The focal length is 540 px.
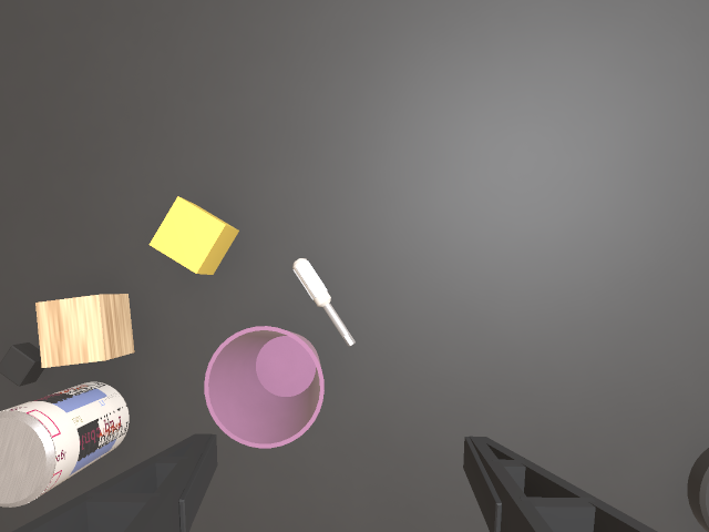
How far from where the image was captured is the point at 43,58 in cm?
49.7

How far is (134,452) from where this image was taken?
18.89 inches

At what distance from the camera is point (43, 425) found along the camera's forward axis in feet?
1.198

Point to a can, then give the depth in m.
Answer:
[43, 442], 0.360 m

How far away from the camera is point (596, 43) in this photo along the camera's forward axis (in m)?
0.482

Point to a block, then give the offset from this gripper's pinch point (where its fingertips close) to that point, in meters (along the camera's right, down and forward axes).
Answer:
(194, 237), offset (-0.128, -0.066, 0.313)

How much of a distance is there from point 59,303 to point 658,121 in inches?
20.91

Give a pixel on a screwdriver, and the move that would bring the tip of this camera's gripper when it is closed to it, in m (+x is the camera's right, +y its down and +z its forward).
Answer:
(320, 295), offset (-0.026, -0.018, 0.340)

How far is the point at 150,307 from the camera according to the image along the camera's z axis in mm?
484

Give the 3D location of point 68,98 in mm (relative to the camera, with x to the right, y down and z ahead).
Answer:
(-268, -157, 494)

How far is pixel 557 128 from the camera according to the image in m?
0.480

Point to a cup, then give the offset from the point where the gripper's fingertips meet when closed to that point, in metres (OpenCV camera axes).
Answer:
[264, 386], offset (-0.077, 0.063, 0.349)

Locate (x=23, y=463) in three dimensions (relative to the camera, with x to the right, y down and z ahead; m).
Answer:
(-0.225, 0.135, 0.360)

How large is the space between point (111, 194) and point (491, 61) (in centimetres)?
36.5

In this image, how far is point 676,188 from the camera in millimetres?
475

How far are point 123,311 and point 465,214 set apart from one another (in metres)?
0.315

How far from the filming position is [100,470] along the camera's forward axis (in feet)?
1.575

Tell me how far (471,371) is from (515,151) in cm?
19.8

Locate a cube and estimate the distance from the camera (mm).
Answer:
(84, 329), 431 mm
